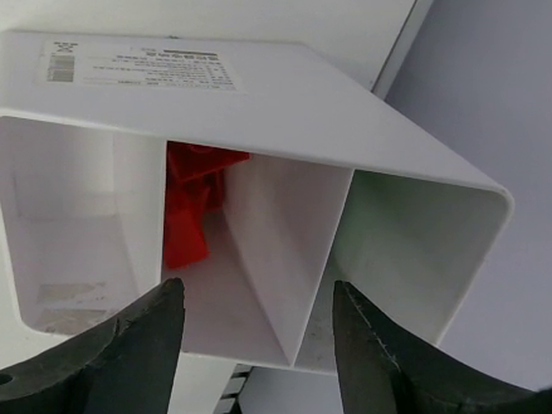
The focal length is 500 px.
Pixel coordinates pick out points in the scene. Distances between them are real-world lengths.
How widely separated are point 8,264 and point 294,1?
6.45 inches

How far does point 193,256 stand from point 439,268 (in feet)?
0.349

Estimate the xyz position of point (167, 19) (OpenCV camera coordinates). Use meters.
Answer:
(-0.046, -0.079, 0.211)

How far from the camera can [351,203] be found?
234 mm

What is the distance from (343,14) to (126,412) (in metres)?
0.210

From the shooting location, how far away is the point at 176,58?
0.195 metres

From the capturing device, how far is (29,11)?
189 mm

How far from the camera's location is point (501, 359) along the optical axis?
247mm

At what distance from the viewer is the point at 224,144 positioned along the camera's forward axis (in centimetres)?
14.2

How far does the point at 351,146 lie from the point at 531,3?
16.2 centimetres

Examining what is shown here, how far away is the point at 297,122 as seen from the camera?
0.162m

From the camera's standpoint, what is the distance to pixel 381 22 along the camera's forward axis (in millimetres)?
255

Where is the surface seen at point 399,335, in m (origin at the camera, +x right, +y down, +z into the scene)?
(0.024, 0.026, 0.097)

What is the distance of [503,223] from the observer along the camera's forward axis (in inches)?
6.07

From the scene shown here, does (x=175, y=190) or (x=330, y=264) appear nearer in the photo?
(x=175, y=190)

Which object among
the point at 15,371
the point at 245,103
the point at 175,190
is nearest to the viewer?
the point at 15,371

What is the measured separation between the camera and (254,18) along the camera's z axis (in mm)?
227

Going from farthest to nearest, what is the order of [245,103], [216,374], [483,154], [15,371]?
[216,374] > [483,154] > [245,103] > [15,371]

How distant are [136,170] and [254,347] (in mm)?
84

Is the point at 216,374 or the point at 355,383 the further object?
the point at 216,374

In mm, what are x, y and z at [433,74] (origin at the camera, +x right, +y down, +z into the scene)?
(92, -77, 291)

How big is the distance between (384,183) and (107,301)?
12.6 cm

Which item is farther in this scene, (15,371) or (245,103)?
(245,103)
